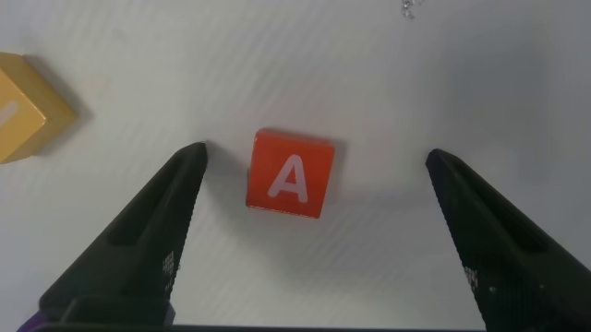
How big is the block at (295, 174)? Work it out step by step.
Actual span ≈ 3.0 cm
Edges: (250, 166), (328, 180)
Span in pixels = √((328 − 250)² + (180 − 166)²) = 79 px
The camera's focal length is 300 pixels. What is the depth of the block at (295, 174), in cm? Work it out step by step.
Depth = focal length × actual span / span in pixels = 300 × 3.0 / 79 = 11.4 cm
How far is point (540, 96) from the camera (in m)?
0.121
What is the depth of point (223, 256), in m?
0.140
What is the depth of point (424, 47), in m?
0.116
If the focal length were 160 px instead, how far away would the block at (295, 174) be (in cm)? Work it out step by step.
Depth = focal length × actual span / span in pixels = 160 × 3.0 / 79 = 6.1 cm
